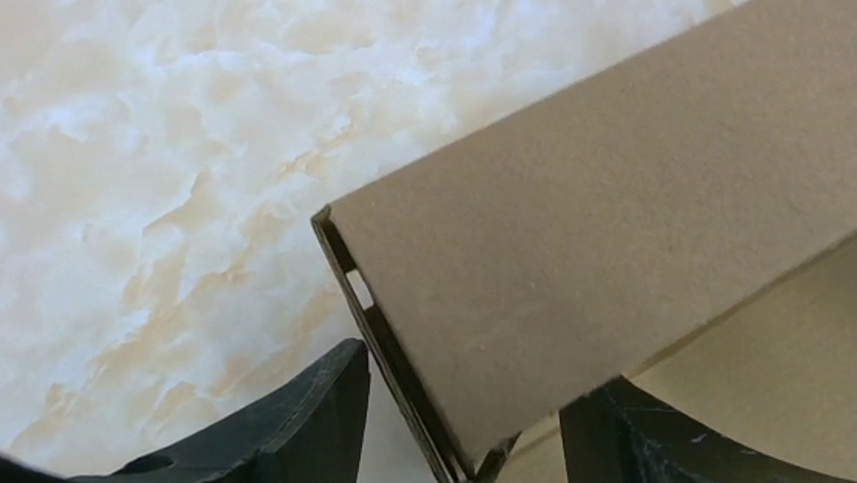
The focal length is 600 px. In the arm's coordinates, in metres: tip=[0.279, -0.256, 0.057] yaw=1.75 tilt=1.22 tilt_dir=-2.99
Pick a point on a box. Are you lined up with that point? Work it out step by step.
Box: at (566, 250)
Going straight down, the gripper lands at: (460, 353)
Error right in the picture ≈ 0.014 m
Error up in the picture ≈ 0.006 m
Picture right, in the arm's axes = (cos(yaw), sin(yaw)) = (cos(1.75), sin(1.75)) = (-0.178, 0.984)
Picture up, in the arm's axes = (-sin(yaw), cos(yaw)) = (-0.984, -0.178)
Move = error right × picture right + error up × picture up = 0.014 × (-0.178, 0.984) + 0.006 × (-0.984, -0.178) = (-0.008, 0.013) m
Goal = tip + move = (0.279, -0.256) + (-0.008, 0.013) = (0.271, -0.243) m
Length of the move = √((-0.008)² + 0.013²) = 0.015 m
Lined up (within 0.02 m)? 0.015 < 0.02, so yes
